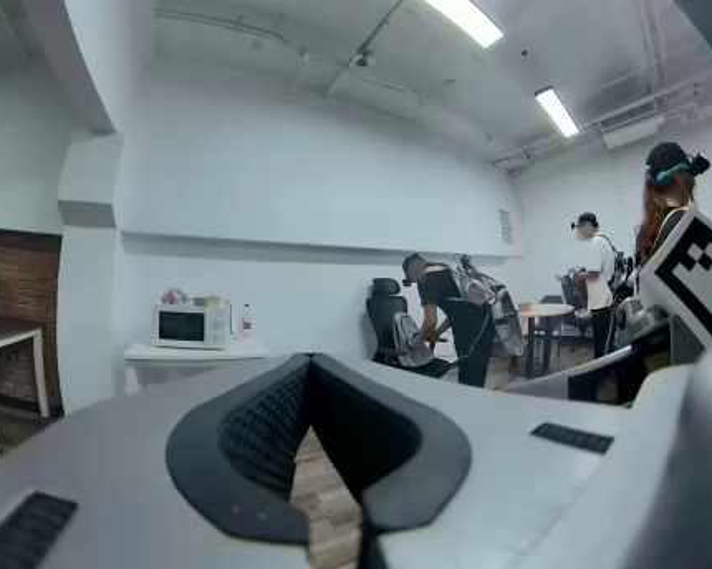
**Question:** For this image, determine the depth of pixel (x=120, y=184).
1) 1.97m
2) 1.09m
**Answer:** 2

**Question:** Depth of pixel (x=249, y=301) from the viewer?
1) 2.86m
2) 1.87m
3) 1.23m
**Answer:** 2

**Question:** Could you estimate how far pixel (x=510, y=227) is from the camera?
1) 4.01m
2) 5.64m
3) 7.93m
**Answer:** 1

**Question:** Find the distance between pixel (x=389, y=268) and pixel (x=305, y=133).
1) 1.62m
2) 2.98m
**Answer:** 1

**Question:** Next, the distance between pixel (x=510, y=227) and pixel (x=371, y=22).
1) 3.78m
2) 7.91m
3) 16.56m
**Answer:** 1

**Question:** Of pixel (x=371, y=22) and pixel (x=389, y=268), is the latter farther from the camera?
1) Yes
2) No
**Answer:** 1

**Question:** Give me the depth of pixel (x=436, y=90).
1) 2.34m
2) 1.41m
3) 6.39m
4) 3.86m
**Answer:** 1

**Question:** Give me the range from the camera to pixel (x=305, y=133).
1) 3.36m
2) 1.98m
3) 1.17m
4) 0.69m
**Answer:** 2

